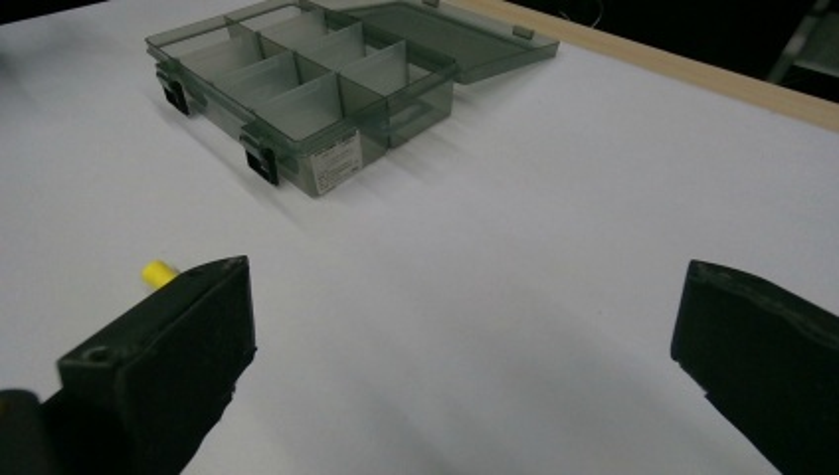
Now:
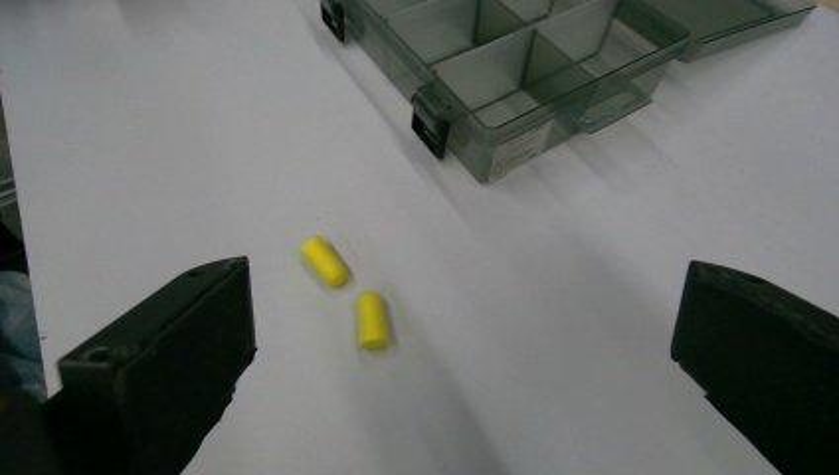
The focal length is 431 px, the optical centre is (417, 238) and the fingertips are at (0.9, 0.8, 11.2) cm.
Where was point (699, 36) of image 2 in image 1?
[471, 66]
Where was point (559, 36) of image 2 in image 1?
[363, 79]
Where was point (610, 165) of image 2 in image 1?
[423, 166]
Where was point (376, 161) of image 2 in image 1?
[220, 197]
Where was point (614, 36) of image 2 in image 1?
[414, 77]
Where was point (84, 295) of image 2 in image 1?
out of view
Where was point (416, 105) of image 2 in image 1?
[245, 143]
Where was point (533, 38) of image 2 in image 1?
[338, 80]
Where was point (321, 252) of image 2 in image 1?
[163, 274]
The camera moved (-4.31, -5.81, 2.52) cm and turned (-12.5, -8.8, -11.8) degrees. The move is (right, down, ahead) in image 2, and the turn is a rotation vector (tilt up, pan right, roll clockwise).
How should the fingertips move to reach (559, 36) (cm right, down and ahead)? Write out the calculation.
Same point in image 1: (363, 79)
Lens distortion: small
Without the rotation = (363, 79) rotated by (12.5, 8.8, 11.8) degrees = (475, -40)
Shift in x = 475 - 559 = -84 px
Pixels from centre = 475 - 417 = 58 px
Depth = (focal length · move right - pixels from centre · move ahead) / shift = (431 · (-4.31) - 58 · 2.52) / (-84) = (-1857.61 - 146.16) / (-84) = -2003.77 / (-84) = 23.9 cm
Right of the camera = (x - centre x) · depth / focal length = (559 - 417) · 23.9 / 431 = 7.9 cm
Down from the camera = (y - centre y) · depth / focal length = (36 - 238) · 23.9 / 431 = -11.2 cm
From the fingertips = (right, down, depth) - fingertips = (7.9, -11.2, 23.9) - (0.9, 0.8, 11.2) = (7.0, -12.0, 12.7) cm
If I closed now, would that point be between the fingertips? no
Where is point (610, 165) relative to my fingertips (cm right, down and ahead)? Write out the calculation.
Same point in image 1: (423, 166)
Lens distortion: small
Without the rotation = (423, 166) rotated by (12.5, 8.8, 11.8) degrees = (518, 73)
Shift in x = 518 - 610 = -92 px
Pixels from centre = 518 - 417 = 101 px
Depth = (focal length · move right - pixels from centre · move ahead) / shift = (431 · (-4.31) - 101 · 2.52) / (-92) = (-1857.61 - 254.52) / (-92) = -2112.13 / (-92) = 23.0 cm
Right of the camera = (x - centre x) · depth / focal length = (610 - 417) · 23.0 / 431 = 10.3 cm
Down from the camera = (y - centre y) · depth / focal length = (165 - 238) · 23.0 / 431 = -3.9 cm
From the fingertips = (right, down, depth) - fingertips = (10.3, -3.9, 23.0) - (0.9, 0.8, 11.2) = (9.4, -4.7, 11.8) cm
If I closed now, would that point be between the fingertips? no
